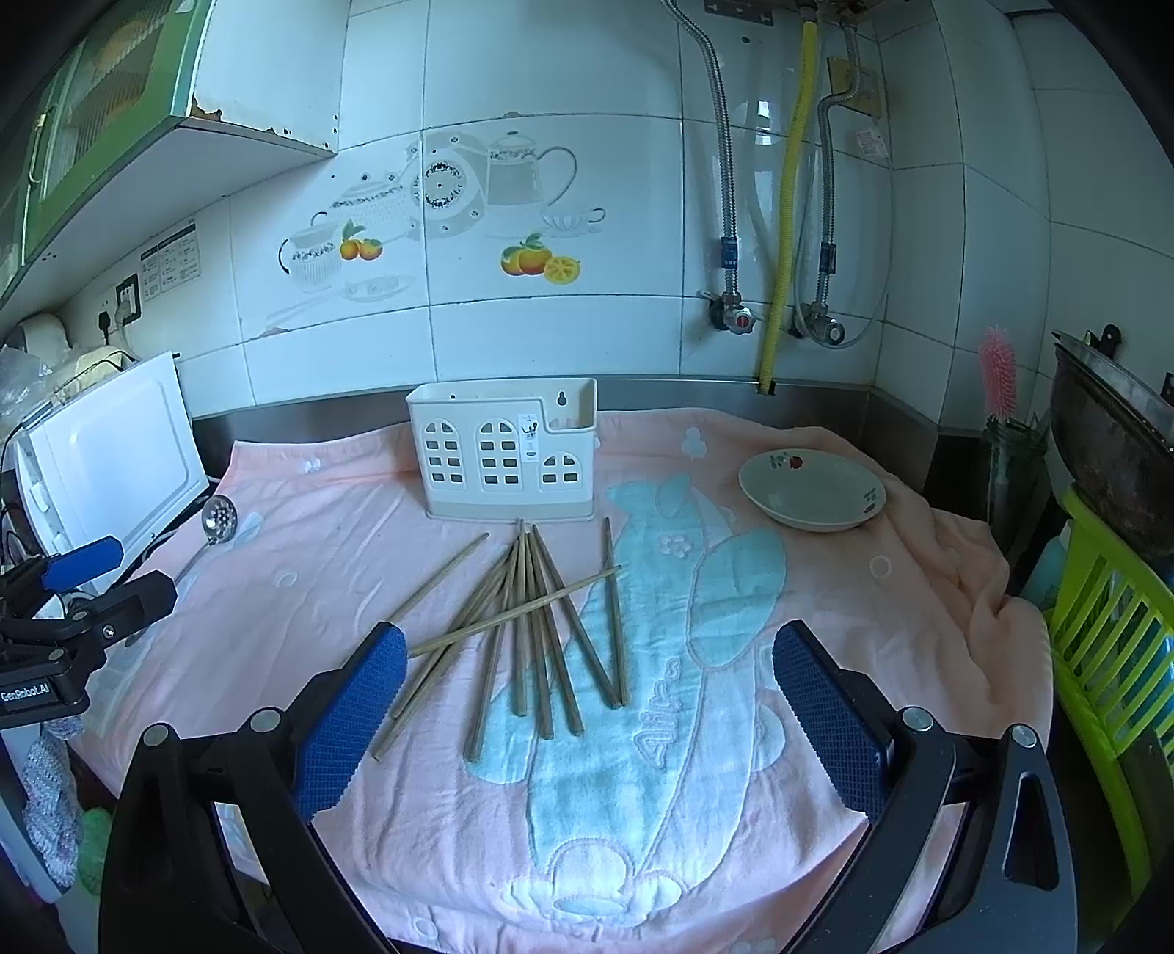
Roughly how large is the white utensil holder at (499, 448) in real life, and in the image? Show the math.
Physical size ≈ 18.8 cm
Edges: (417, 451), (594, 448)
Apparent size = √((594 − 417)² + (451 − 448)²) = 177 px
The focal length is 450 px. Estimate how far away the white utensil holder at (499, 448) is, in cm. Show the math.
Depth = focal length × physical size ÷ apparent size = 450 × 18.8 ÷ 177 = 47.8 cm
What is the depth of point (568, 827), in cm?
20.9
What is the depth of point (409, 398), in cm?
43.3
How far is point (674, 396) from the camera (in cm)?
57.5
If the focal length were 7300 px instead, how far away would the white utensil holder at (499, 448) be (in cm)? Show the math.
Depth = focal length × physical size ÷ apparent size = 7300 × 18.8 ÷ 177 = 775.4 cm
